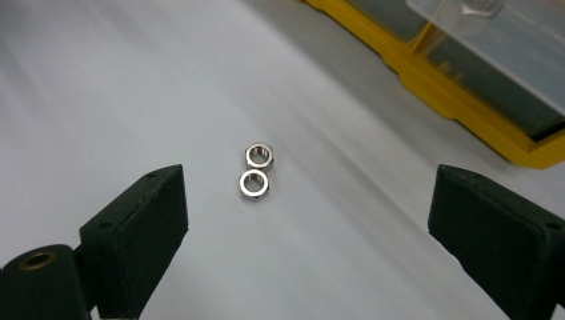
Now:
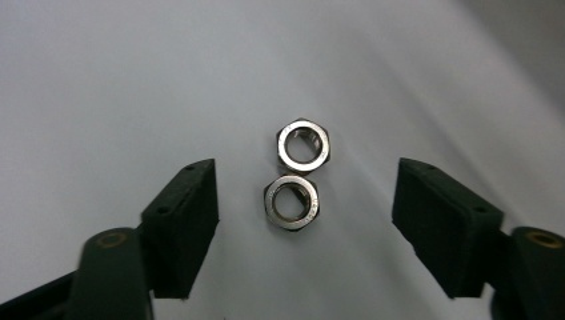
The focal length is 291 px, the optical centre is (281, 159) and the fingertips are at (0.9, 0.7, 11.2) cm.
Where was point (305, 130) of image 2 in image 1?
[260, 148]
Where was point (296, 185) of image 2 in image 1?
[256, 175]
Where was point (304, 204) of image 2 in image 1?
[261, 184]
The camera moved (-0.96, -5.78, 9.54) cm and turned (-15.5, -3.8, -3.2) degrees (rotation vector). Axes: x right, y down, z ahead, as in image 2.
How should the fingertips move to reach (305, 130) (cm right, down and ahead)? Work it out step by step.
Same point in image 1: (260, 148)
Lens distortion: small
Corrected for the turn = (260, 148) rotated by (15.5, 3.8, 3.2) degrees = (282, 66)
Parallax in y = 66 - 130 = -64 px
Pixels from centre = 66 - 159 = -93 px
Depth = (focal length × move down - pixels from centre × move ahead) / parallax = (291 × (-5.78) - (-93) × 9.54) / (-64) = (-1681.98 - (-887.22)) / (-64) = -794.76 / (-64) = 12.4 cm
Right of the camera = (x - centre x) × depth / focal length = (305 - 281) × 12.4 / 291 = 1.0 cm
Down from the camera = (y - centre y) × depth / focal length = (130 - 159) × 12.4 / 291 = -1.2 cm
From the fingertips = (right, down, depth) - fingertips = (1.0, -1.2, 12.4) - (0.9, 0.7, 11.2) = (0.1, -1.9, 1.2) cm
Would closing now pinch that exact spot? no
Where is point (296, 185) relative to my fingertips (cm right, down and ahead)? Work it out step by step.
Same point in image 1: (256, 175)
Lens distortion: small
Corrected for the turn = (256, 175) rotated by (15.5, 3.8, 3.2) degrees = (276, 94)
Parallax in y = 94 - 185 = -91 px
Pixels from centre = 94 - 159 = -65 px
Depth = (focal length × move down - pixels from centre × move ahead) / parallax = (291 × (-5.78) - (-65) × 9.54) / (-91) = (-1681.98 - (-620.1)) / (-91) = -1061.88 / (-91) = 11.7 cm
Right of the camera = (x - centre x) × depth / focal length = (296 - 281) × 11.7 / 291 = 0.6 cm
Down from the camera = (y - centre y) × depth / focal length = (185 - 159) × 11.7 / 291 = 1.0 cm
From the fingertips = (right, down, depth) - fingertips = (0.6, 1.0, 11.7) - (0.9, 0.7, 11.2) = (-0.3, 0.3, 0.5) cm
Would closing now pinch that exact spot? yes
